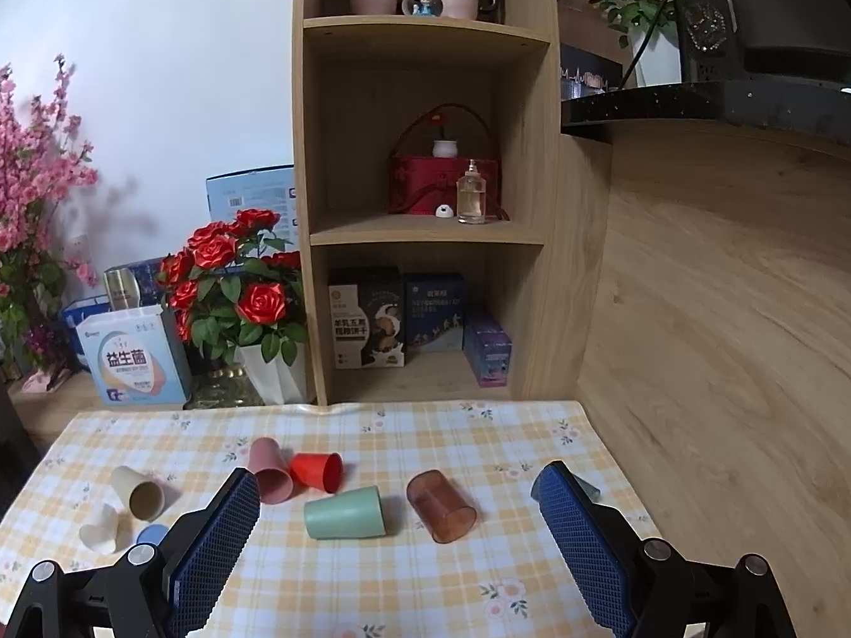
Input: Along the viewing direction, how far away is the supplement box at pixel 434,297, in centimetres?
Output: 96.8 centimetres
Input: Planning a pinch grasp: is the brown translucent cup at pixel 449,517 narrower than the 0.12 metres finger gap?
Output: Yes
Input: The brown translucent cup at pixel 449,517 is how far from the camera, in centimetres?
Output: 47.8 centimetres
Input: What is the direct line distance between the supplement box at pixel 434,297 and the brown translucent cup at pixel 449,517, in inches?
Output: 24.3 inches
